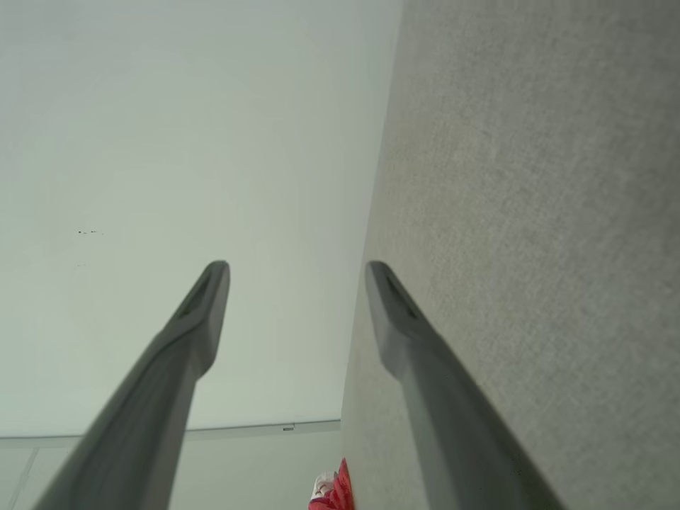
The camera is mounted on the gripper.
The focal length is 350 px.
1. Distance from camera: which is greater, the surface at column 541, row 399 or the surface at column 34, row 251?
The surface at column 34, row 251
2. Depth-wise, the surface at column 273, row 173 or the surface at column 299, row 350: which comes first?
The surface at column 273, row 173
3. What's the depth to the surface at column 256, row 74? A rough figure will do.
52 cm
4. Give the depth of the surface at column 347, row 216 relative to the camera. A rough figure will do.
69 cm
